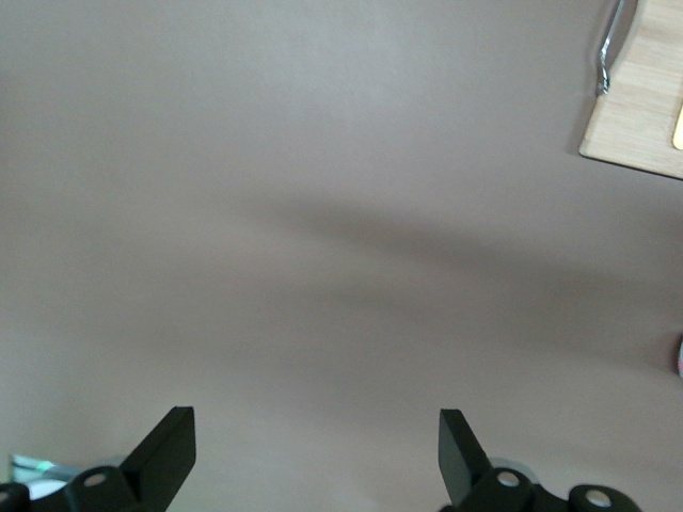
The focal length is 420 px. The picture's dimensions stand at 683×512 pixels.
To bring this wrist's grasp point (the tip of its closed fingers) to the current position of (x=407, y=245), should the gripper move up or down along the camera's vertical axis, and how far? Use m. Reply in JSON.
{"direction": "up", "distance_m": 0.079}

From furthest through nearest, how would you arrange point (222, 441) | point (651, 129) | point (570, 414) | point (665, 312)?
point (222, 441)
point (570, 414)
point (665, 312)
point (651, 129)

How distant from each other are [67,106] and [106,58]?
0.07m

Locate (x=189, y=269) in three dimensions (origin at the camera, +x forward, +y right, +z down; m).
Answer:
(0.490, -0.185, 0.010)

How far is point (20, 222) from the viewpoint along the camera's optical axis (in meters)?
0.48

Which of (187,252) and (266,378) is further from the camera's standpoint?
(266,378)

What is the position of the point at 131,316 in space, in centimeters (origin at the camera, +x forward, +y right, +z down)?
(51.3, -26.6, 6.9)

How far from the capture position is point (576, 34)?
396 mm

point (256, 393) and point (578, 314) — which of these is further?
point (256, 393)

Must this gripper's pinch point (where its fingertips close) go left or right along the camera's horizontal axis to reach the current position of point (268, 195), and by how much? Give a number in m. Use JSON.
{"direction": "left", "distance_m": 0.074}

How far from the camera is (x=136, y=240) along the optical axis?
1.581 ft

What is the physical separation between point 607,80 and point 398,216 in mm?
244

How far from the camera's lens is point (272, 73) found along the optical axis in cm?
41.9

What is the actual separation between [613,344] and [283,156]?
447mm

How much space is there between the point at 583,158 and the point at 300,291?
1.120 feet

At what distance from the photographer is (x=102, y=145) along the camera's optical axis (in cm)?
45.0

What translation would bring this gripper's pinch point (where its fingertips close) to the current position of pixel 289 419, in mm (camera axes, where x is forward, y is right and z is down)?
(386, -63, 150)

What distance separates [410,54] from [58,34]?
1.173ft

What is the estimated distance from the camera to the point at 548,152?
16.97 inches

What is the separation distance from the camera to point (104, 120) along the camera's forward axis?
0.44 metres

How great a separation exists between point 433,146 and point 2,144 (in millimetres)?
473

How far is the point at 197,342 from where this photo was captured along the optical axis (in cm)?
52.1

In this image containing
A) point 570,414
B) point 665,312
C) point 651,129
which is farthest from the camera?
point 570,414

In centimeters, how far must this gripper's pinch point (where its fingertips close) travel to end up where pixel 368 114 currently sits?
34.1

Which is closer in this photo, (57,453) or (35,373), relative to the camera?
(35,373)

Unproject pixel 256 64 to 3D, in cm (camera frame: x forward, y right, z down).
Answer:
(41.7, -9.0, -19.9)

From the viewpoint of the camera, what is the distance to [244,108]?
0.43m
